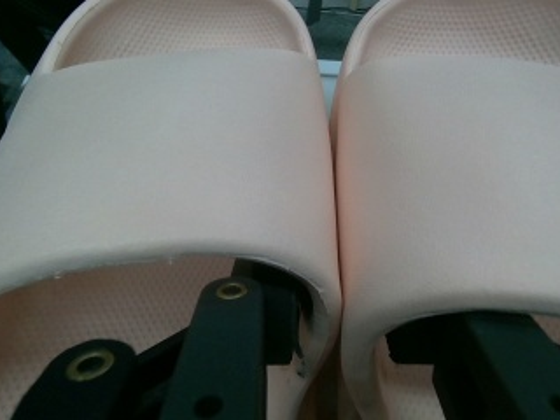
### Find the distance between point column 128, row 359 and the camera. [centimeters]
Looks like 6.0 cm.

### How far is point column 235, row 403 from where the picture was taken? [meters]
Roughly 0.049 m.

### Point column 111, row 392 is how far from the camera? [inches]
Approximately 2.1 in.

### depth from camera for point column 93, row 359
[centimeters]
Depth: 6.2 cm.

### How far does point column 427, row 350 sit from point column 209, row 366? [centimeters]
roughly 4.7 cm

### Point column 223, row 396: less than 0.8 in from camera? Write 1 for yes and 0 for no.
0

